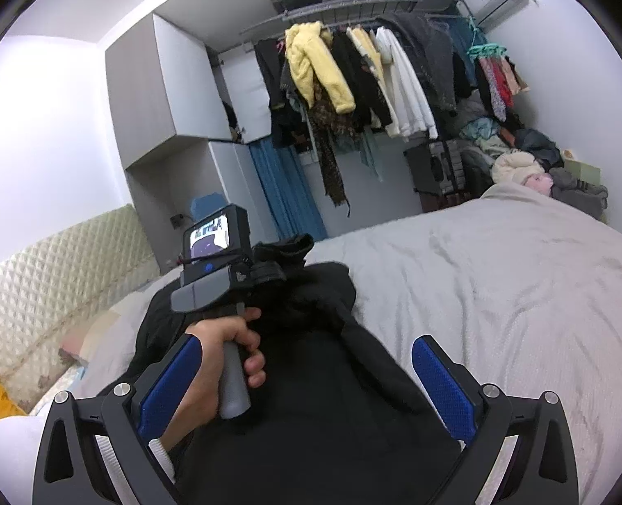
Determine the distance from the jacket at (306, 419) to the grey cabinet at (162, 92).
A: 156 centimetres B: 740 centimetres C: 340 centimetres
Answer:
A
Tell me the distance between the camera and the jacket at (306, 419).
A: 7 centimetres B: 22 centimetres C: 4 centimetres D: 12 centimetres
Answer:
B
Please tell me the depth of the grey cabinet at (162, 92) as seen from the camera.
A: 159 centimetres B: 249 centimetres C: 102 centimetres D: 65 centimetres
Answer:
C
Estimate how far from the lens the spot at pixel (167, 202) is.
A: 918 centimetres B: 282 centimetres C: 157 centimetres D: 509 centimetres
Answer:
C
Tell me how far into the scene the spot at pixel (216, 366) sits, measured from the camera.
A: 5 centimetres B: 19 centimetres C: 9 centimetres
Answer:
B
